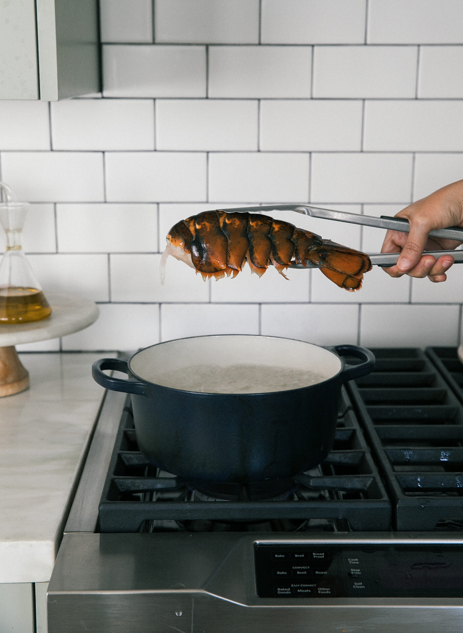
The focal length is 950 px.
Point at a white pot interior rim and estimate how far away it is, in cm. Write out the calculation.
Pixel: (233, 355)
Endpoints: (128, 361), (335, 355)
Span in the image = √((335 - 128)² + (361 - 355)²) = 207 px
Actual span ≈ 26.5 cm
Distance from the camera = focal length × actual span / span in the image = 950 × 26.5 / 207 = 121.6 cm
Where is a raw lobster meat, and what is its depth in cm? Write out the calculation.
Pixel: (257, 247)
Endpoints: (166, 236), (370, 262)
Span in the image = √((370 - 166)² + (262 - 236)²) = 206 px
Actual span ≈ 24.6 cm
Distance from the camera = focal length × actual span / span in the image = 950 × 24.6 / 206 = 113.4 cm
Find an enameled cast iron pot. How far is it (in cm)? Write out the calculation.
Pixel: (235, 416)
Endpoints: (100, 384), (337, 407)
Span in the image = √((337 - 100)² + (407 - 384)²) = 238 px
Actual span ≈ 26.3 cm
Distance from the camera = focal length × actual span / span in the image = 950 × 26.3 / 238 = 105.0 cm
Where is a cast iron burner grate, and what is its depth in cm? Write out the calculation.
Pixel: (251, 504)
Endpoints: (101, 497), (382, 489)
Span in the image = √((382 - 101)² + (497 - 489)²) = 281 px
Actual span ≈ 31.8 cm
Distance from the camera = focal length × actual span / span in the image = 950 × 31.8 / 281 = 107.5 cm
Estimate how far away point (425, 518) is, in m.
1.028
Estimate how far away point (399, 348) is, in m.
1.489
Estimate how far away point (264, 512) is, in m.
1.023
